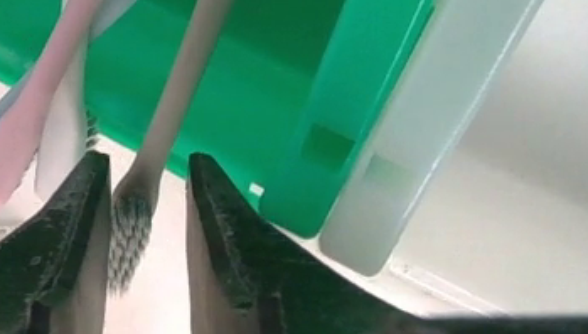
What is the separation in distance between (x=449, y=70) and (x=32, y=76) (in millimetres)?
88

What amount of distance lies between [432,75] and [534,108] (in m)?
0.087

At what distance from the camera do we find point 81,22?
0.465 feet

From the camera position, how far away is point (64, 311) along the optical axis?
0.268 feet

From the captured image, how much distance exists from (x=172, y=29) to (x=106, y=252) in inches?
2.89

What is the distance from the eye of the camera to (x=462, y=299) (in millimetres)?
212

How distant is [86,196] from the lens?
0.113 meters

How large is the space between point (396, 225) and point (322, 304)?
0.040 meters

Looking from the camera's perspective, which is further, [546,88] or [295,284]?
[546,88]

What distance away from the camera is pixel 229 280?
0.292 feet

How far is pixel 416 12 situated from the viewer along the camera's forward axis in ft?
0.322

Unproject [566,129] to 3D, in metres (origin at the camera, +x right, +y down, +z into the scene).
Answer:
(0.061, -0.009, 0.181)

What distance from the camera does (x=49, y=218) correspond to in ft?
0.335

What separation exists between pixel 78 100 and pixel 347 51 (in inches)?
2.78

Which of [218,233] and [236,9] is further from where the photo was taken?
[236,9]

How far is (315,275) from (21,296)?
0.034 meters

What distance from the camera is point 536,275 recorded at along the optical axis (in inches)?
7.96

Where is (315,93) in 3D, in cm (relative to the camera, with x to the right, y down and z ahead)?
(0.3, -1.1, 10.8)

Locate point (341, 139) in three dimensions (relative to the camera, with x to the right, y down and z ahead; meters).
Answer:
(0.006, -0.004, 0.111)

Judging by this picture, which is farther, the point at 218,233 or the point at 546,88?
the point at 546,88

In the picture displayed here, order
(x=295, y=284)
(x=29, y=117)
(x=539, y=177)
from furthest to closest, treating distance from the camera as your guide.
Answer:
(x=539, y=177) > (x=29, y=117) > (x=295, y=284)

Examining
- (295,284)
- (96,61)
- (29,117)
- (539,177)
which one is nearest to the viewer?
(295,284)

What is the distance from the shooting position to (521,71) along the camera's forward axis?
0.177m
